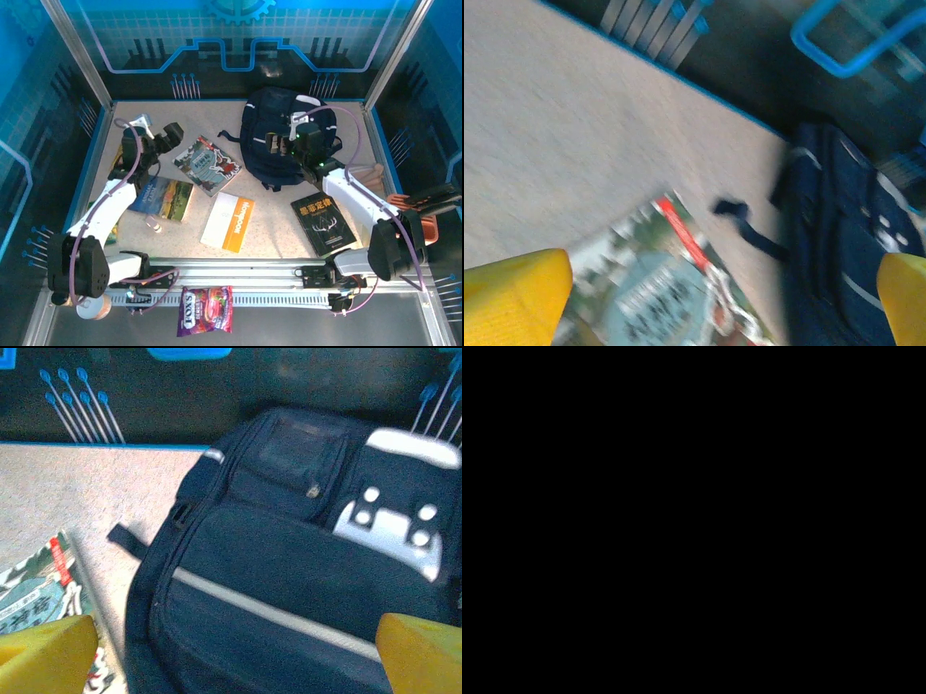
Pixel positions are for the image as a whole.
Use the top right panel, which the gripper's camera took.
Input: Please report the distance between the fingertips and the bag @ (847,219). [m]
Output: 0.399 m
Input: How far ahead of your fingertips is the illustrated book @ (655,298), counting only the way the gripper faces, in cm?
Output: 13.2 cm
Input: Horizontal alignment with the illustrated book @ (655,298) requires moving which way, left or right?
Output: Left
